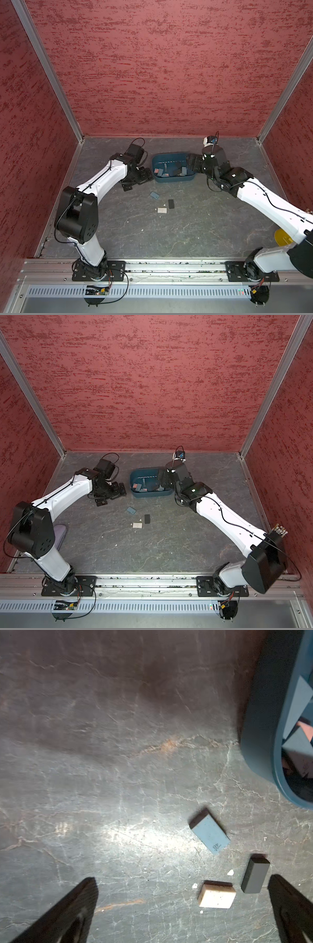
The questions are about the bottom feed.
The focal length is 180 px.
**Which one is the hand closer to, the black block eraser at (255, 875) or the blue-grey flat rectangular rubber eraser at (210, 832)?
(1) the black block eraser (2) the blue-grey flat rectangular rubber eraser**
2

**What advance is still needed to bring the fingertips level with the cream speckled eraser at (216, 894)?
(1) 13.0 cm (2) 4.2 cm (3) 2.4 cm (4) 7.4 cm**
4

**what correction lines the end effector up with the cream speckled eraser at (216, 894)? horizontal and vertical
(1) left: 4.2 cm, then down: 12.2 cm (2) left: 4.2 cm, then up: 12.2 cm (3) right: 4.2 cm, then down: 12.2 cm (4) right: 4.2 cm, then up: 12.2 cm**
3

